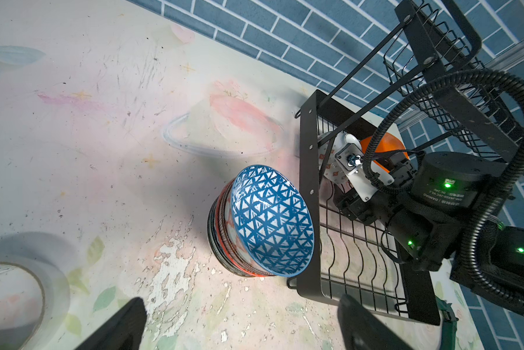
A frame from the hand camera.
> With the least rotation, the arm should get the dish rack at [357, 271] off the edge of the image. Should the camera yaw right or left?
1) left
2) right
1
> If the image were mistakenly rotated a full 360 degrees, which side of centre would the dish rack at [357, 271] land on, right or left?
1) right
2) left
1
